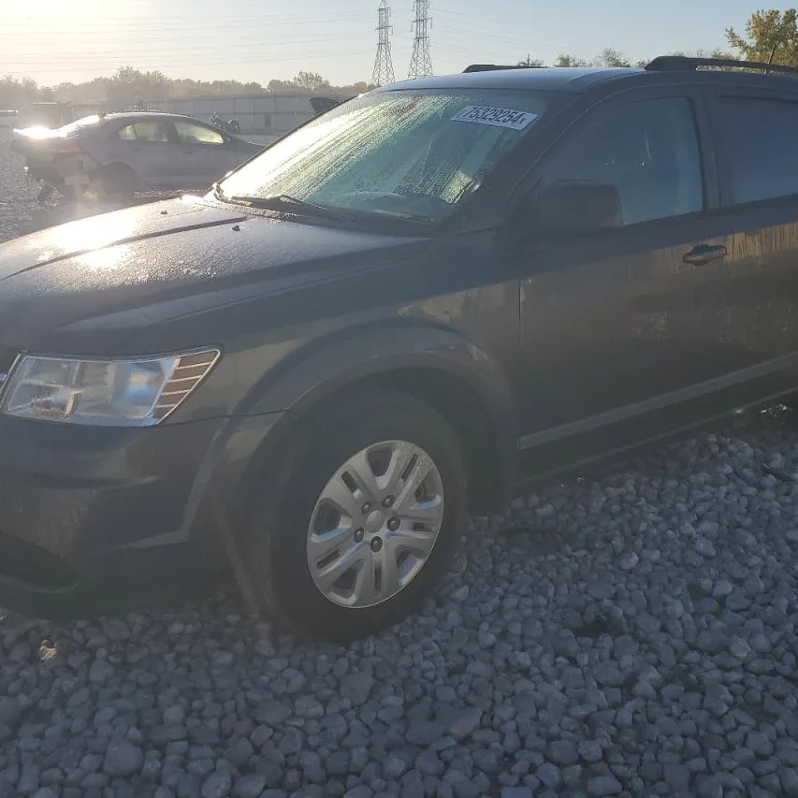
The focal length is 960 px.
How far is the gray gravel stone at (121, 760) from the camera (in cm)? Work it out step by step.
Endpoints: (103, 759), (144, 758)
Actual size ≈ 11.0 cm
Size in pixels = √((144 − 103)² + (759 − 758)²) = 41 px
Depth = focal length × actual size / size in pixels = 960 × 11.0 / 41 = 257.6 cm
